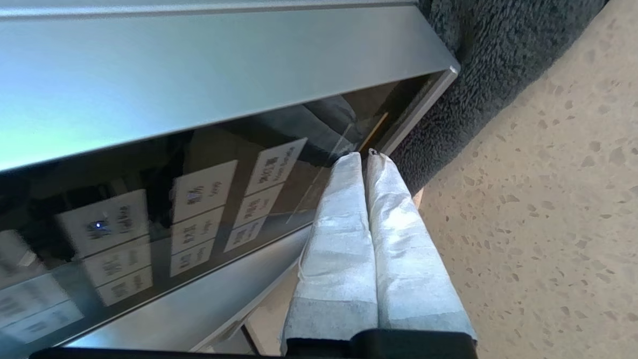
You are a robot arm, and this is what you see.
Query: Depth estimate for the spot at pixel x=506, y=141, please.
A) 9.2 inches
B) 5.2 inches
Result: B
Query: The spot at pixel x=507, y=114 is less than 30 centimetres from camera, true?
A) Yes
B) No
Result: A
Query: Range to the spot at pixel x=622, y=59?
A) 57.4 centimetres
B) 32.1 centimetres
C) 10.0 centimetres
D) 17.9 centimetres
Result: C
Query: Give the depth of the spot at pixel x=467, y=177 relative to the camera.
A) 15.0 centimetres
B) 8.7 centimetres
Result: A
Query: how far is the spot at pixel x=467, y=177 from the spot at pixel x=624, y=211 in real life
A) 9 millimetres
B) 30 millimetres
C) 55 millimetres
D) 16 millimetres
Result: C
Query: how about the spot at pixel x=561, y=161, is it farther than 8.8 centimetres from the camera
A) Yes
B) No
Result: A
